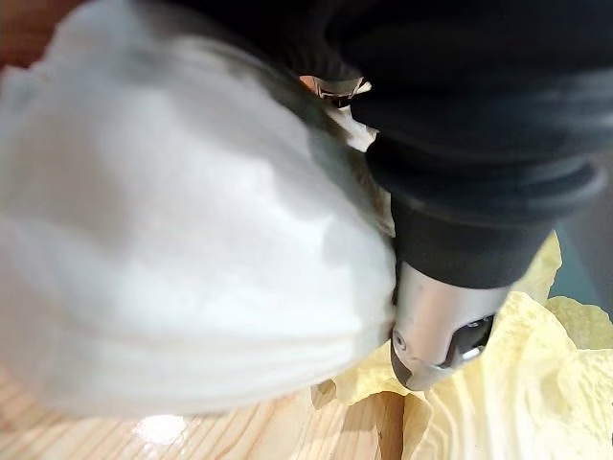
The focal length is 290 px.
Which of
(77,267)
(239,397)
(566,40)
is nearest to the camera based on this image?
(566,40)

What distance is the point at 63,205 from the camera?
61mm

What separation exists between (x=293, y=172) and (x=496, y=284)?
0.189ft

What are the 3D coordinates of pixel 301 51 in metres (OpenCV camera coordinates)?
(-0.004, -0.049, 0.075)

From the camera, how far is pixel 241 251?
0.069 meters

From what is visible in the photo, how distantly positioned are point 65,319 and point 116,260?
0.018 m

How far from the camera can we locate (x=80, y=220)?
2.39 inches

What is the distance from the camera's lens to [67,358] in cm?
6.7

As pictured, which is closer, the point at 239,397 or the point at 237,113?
the point at 237,113

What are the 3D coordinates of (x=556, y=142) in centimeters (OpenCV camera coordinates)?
(4.1, -1.6, 4.9)

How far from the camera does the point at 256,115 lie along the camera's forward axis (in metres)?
0.070

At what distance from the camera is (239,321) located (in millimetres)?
71

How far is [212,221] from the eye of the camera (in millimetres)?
64

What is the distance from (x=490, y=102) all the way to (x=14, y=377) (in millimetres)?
122

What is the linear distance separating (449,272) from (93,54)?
0.094 metres

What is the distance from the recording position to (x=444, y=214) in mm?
62

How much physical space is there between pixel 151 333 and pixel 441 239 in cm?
7.0

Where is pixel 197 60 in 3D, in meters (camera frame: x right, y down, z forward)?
(-0.026, -0.039, 0.064)

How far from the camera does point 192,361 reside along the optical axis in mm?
73

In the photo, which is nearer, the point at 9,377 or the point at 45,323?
the point at 45,323

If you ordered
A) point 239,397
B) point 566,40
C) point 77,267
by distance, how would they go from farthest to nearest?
point 239,397
point 77,267
point 566,40

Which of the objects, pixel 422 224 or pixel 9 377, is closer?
pixel 422 224
